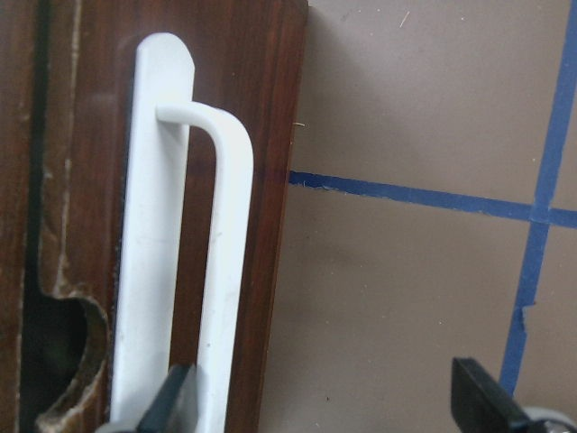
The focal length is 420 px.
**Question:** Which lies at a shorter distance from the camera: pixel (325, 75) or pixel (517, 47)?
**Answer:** pixel (517, 47)

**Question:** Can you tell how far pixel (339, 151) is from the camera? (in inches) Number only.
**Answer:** 11

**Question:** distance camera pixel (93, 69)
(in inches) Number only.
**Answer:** 5

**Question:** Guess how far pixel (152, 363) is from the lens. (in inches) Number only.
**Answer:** 6

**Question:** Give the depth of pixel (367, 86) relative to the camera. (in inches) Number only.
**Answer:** 11

